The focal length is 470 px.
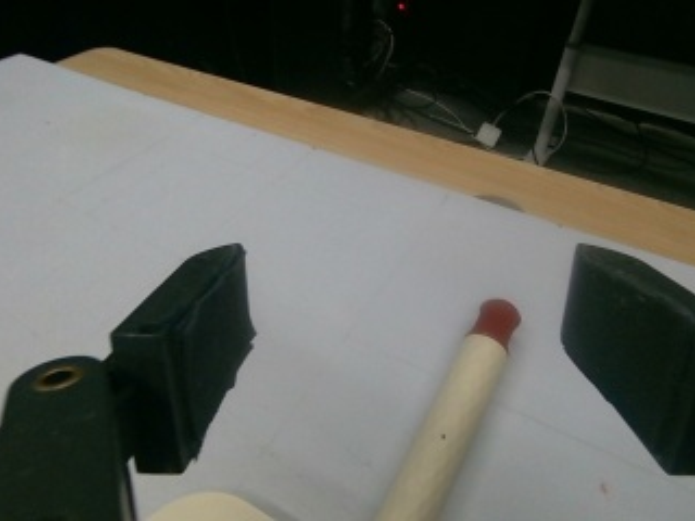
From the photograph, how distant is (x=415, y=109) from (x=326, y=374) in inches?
70.77

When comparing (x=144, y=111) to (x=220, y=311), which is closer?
(x=220, y=311)

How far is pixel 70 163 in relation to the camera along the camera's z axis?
0.380 meters

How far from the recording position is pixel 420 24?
5.859ft

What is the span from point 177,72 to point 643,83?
1.330m

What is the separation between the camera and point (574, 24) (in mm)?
1297

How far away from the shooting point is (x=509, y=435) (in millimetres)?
213

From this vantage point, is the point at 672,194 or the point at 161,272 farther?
the point at 672,194

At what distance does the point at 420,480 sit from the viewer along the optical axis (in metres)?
0.180

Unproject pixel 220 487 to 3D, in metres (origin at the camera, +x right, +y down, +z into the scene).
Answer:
(-0.053, 0.096, 0.201)

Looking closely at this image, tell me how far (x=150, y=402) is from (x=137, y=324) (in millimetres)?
12

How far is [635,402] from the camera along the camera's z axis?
0.257ft

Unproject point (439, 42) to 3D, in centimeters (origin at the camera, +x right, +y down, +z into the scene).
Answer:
(34.8, -82.1, 175.3)

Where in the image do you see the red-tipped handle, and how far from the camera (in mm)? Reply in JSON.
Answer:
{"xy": [452, 420], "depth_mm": 194}

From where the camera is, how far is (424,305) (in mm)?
269

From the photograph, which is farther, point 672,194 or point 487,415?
point 672,194

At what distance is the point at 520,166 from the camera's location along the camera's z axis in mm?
404
